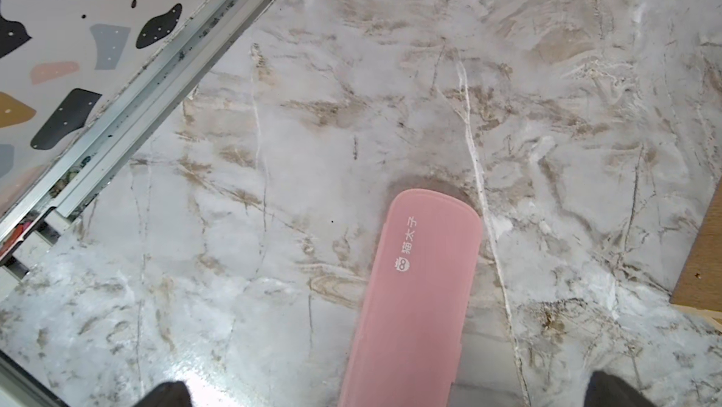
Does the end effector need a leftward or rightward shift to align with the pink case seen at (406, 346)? Right.
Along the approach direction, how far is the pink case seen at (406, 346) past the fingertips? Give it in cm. ~15 cm.
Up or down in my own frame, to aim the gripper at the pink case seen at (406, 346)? Down.
